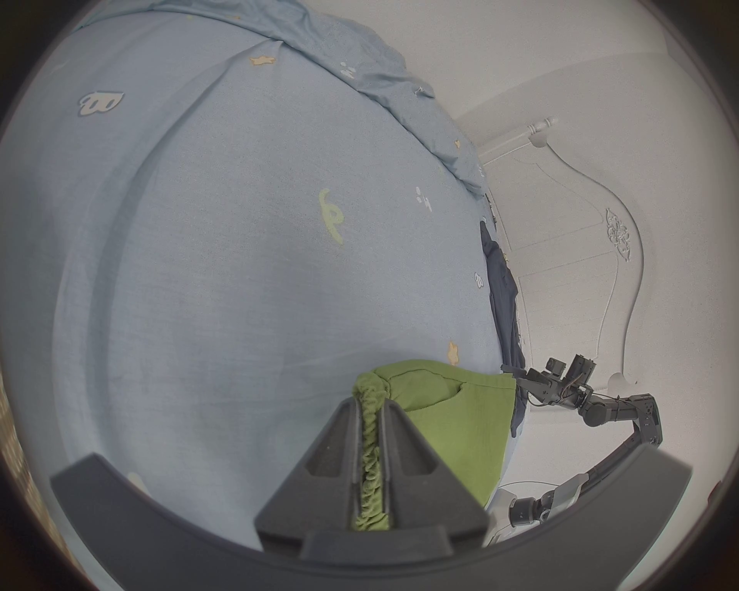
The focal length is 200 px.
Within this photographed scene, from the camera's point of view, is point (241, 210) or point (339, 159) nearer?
point (241, 210)

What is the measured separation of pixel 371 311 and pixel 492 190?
3.734 feet

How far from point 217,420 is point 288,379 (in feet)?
0.148

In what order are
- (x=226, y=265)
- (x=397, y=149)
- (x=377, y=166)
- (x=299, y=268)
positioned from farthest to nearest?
(x=397, y=149) → (x=377, y=166) → (x=299, y=268) → (x=226, y=265)

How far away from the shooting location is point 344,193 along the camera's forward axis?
0.175 metres

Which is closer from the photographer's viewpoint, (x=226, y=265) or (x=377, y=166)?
(x=226, y=265)

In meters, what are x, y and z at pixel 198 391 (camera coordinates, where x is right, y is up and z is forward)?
(-0.083, -0.047, 0.073)

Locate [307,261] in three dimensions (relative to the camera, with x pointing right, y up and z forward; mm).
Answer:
(-43, 24, 134)

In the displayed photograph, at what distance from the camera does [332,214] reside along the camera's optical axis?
0.158 metres

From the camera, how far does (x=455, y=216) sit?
402 mm

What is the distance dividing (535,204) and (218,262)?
1.150 meters

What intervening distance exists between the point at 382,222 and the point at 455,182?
46.6 centimetres

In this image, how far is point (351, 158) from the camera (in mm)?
196

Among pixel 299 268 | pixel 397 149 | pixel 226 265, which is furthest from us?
pixel 397 149

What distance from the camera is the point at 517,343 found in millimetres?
577

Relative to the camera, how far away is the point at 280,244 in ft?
0.399

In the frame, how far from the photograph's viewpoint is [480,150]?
938 millimetres

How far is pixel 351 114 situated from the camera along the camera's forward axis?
221 millimetres

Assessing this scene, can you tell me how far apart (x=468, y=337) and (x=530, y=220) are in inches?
33.44

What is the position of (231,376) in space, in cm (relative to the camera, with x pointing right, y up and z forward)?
(-7.1, -4.1, 8.6)

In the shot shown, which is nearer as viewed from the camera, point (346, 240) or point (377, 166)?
point (346, 240)

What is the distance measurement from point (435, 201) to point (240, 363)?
373 millimetres

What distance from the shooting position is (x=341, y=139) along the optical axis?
0.191 meters
